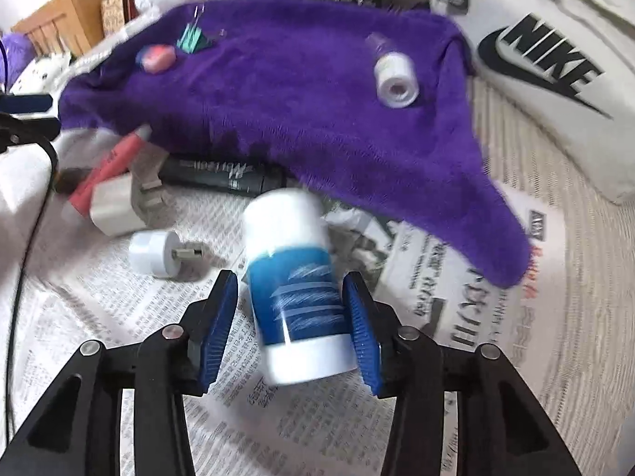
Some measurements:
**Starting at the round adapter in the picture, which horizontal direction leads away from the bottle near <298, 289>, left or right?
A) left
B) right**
A

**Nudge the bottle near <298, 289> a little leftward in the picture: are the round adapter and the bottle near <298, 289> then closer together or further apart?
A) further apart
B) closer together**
B

